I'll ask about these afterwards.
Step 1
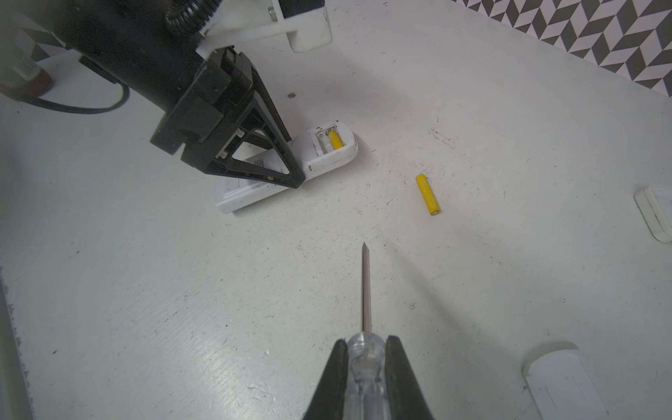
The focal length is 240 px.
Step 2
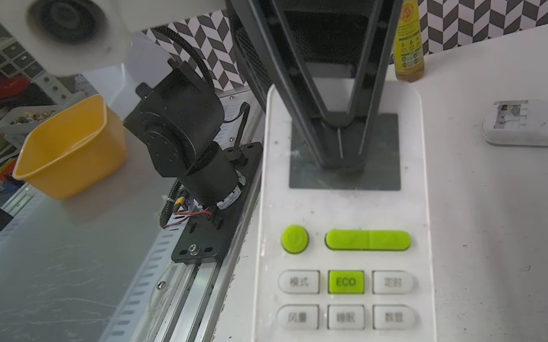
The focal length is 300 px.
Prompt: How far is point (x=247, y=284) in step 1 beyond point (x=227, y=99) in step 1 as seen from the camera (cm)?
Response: about 5.0 cm

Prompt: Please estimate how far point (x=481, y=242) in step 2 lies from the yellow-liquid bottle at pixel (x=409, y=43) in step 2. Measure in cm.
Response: about 30.7 cm

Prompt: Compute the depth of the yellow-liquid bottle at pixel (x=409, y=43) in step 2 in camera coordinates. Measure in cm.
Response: about 43.2 cm

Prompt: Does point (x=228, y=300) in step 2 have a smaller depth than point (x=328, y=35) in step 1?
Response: no

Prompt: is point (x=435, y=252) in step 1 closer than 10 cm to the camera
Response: no

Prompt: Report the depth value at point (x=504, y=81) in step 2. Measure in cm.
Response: about 38.4 cm

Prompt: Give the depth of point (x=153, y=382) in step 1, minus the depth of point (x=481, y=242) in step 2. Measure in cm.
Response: -5.7 cm

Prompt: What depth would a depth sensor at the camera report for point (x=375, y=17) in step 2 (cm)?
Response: about 10.1 cm

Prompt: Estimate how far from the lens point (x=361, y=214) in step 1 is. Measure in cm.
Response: about 23.5 cm

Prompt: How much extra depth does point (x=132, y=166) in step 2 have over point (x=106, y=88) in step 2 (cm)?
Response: about 31.6 cm

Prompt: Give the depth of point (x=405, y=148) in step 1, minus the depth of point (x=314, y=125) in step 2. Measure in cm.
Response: 17.2 cm

